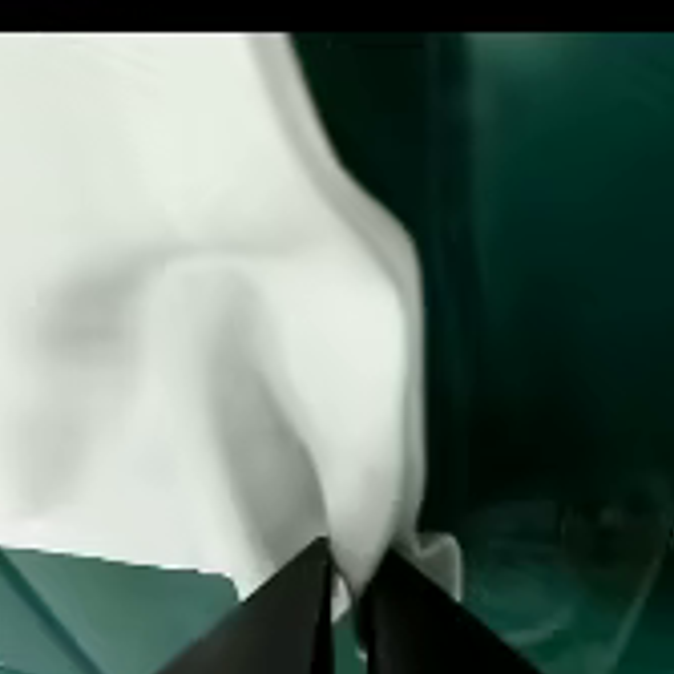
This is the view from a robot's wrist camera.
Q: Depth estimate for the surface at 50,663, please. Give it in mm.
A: 294 mm.
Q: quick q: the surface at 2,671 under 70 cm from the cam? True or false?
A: true
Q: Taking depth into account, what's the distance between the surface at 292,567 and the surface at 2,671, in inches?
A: Looks like 8.5 in.
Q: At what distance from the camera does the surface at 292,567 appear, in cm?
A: Estimated at 14.8 cm.
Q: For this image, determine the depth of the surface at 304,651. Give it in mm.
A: I'd say 119 mm.
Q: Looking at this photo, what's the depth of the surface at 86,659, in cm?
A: About 28.1 cm from the camera.
